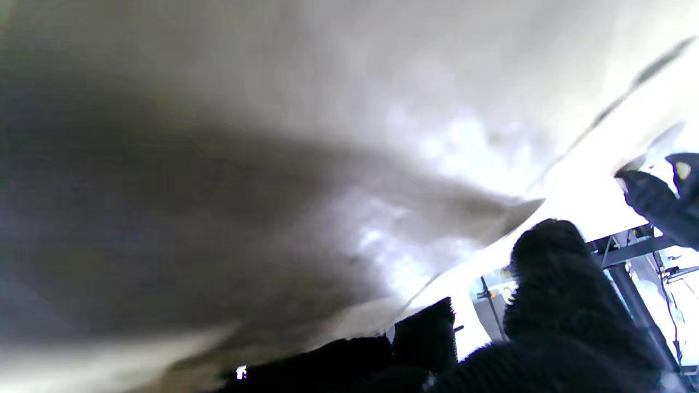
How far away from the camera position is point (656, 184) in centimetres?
17.0

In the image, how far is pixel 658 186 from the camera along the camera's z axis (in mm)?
169
